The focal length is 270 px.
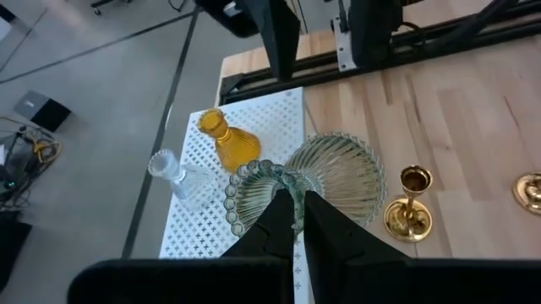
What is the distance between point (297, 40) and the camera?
19.7 cm

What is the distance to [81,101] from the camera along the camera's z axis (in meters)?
2.747

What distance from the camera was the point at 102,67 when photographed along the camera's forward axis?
293.7 cm

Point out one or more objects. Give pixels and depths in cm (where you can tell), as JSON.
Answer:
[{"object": "clear holder", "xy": [183, 176]}, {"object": "pale green glass holder", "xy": [313, 182]}, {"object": "amber holder", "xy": [226, 141], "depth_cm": 38.2}, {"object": "table", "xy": [447, 110], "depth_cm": 48.4}, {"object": "gold candlestick", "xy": [409, 205], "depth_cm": 41.0}, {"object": "white stand", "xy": [270, 118], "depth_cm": 43.9}]

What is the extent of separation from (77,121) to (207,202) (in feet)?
9.384

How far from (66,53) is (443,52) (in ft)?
14.065

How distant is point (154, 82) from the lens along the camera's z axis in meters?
2.463

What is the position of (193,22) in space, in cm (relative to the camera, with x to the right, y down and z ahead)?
(-78.8, -132.2, 271.7)

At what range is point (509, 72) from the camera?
0.476 metres

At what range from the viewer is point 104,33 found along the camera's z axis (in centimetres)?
332.4

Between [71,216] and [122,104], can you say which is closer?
[71,216]

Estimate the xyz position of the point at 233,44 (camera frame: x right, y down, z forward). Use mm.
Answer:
(-329, -927, 2292)

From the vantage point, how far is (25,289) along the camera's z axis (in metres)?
1.797

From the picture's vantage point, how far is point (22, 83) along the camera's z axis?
3464mm

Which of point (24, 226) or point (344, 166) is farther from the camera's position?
point (24, 226)

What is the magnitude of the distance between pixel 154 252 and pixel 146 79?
1.650 meters

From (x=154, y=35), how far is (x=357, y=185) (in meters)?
3.288
